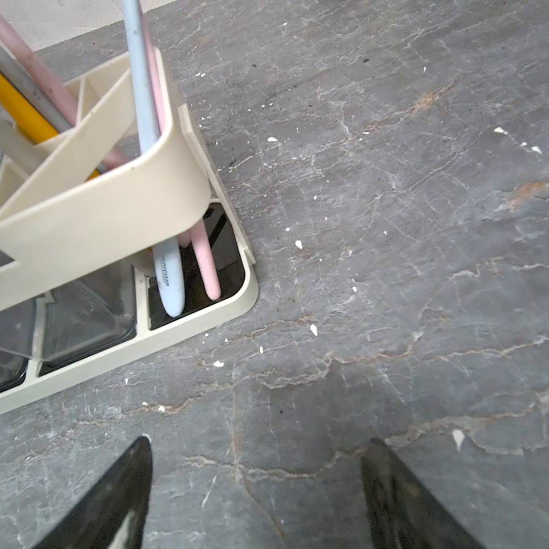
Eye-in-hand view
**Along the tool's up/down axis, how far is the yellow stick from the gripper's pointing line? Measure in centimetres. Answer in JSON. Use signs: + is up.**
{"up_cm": 8}

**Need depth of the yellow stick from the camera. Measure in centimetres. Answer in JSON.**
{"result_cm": 13}

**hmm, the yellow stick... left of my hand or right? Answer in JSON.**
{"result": "left"}

